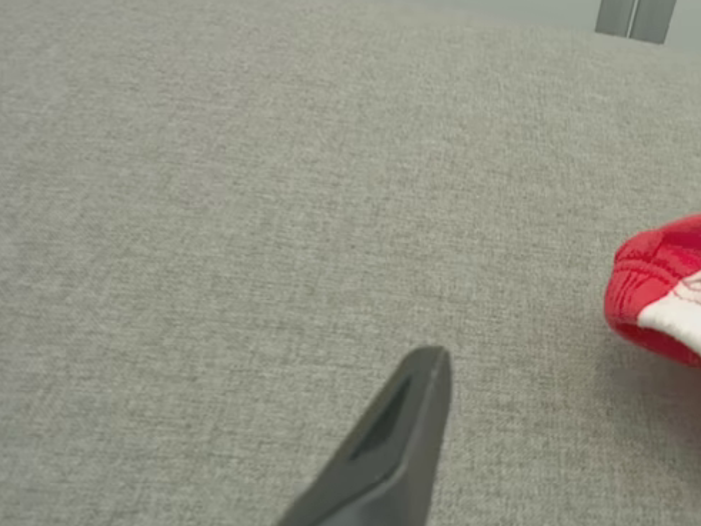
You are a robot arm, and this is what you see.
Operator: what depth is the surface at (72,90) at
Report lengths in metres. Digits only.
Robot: 0.298
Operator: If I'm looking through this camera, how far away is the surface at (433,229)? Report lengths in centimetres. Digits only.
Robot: 22.7
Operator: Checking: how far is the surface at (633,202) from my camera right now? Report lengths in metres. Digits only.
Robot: 0.238
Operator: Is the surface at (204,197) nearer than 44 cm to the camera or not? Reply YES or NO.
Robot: YES.
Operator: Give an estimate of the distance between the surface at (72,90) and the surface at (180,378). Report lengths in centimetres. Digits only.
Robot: 15.3
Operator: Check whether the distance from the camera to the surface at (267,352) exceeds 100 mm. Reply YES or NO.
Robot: YES.
